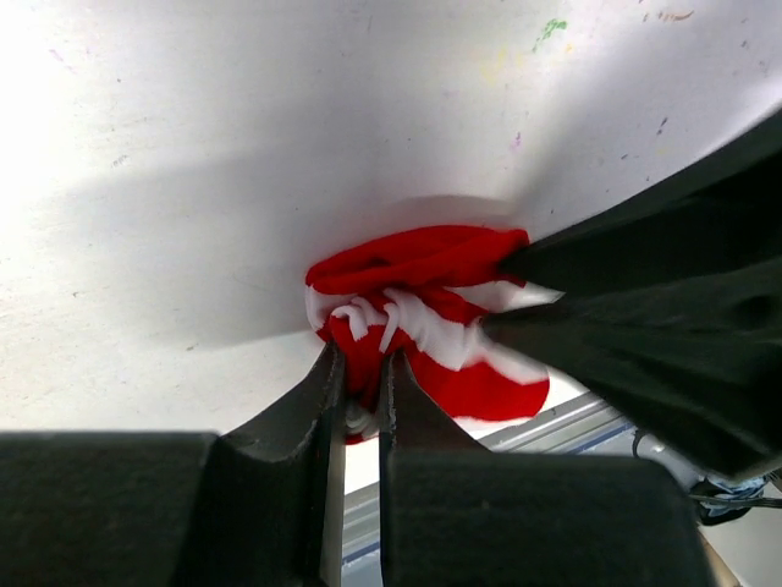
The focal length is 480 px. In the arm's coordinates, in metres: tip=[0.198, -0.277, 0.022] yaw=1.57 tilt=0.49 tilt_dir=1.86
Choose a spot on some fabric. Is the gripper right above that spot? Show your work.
Fabric: pixel (413, 290)
Where the gripper would land: (348, 318)
Gap right in the image ≈ 0.019 m
Gap up in the image ≈ 0.013 m
Image right, in the arm's axes = (cos(yaw), sin(yaw)) = (cos(1.57), sin(1.57)) = (0.001, 1.000)
Image up, in the arm's axes = (-sin(yaw), cos(yaw)) = (-1.000, 0.001)
Move = gap right * image right + gap up * image up = 0.019 * (0.001, 1.000) + 0.013 * (-1.000, 0.001) = (-0.013, 0.019) m
Target = tip + move = (0.198, -0.277) + (-0.013, 0.019) = (0.185, -0.258) m
Distance to move = sqrt((-0.013)^2 + 0.019^2) = 0.023 m
Lined up (within 0.02 m)? 0.023 >= 0.02, so no
